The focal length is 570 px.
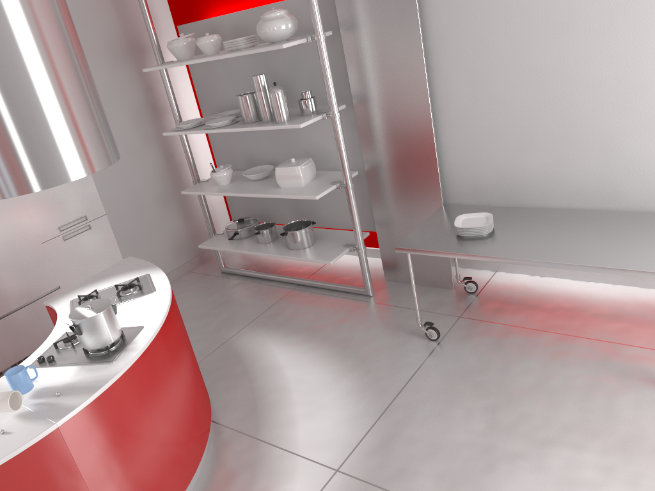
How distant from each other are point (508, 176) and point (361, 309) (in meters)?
1.43

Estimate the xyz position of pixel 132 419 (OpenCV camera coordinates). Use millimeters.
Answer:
(-846, 755, 2465)

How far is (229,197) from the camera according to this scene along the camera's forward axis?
17.7ft

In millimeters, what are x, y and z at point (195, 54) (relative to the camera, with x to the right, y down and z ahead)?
(-1128, -1635, 4842)

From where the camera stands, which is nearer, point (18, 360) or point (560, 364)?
point (560, 364)

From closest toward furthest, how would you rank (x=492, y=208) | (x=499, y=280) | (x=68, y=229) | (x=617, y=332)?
1. (x=617, y=332)
2. (x=492, y=208)
3. (x=499, y=280)
4. (x=68, y=229)

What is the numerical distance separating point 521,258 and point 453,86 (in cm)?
127

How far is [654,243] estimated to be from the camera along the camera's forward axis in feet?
9.50

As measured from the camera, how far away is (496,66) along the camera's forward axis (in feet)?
11.2

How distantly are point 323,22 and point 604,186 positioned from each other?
216 centimetres

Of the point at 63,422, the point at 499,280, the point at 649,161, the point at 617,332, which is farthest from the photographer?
the point at 499,280

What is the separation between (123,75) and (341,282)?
2588mm

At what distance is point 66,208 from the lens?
459cm

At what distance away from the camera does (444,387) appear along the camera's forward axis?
325 cm

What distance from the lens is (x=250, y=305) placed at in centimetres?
468

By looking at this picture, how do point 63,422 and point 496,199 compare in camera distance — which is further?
point 496,199

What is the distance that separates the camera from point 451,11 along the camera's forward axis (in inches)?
135

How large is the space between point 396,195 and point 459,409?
169cm

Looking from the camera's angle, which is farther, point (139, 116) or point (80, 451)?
point (139, 116)

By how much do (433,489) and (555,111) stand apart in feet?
7.27

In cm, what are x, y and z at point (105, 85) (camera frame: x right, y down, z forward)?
(-187, -135, 477)

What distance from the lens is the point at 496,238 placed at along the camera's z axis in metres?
3.32

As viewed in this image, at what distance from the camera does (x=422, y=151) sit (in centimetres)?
389
